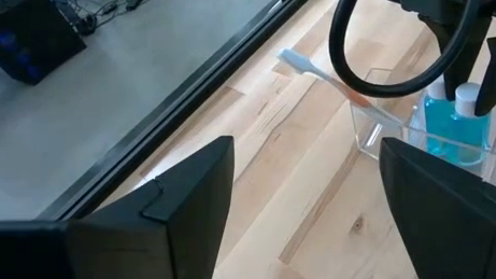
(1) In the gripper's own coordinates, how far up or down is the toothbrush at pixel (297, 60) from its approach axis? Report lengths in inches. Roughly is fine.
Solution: 1 down
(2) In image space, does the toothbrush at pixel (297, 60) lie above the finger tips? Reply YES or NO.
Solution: YES.
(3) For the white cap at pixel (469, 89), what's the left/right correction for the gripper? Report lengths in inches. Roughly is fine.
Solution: 6 right
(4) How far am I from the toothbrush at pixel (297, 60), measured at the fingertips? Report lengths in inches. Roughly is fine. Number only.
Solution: 8
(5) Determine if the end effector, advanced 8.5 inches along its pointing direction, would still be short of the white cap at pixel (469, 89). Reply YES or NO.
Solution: NO.
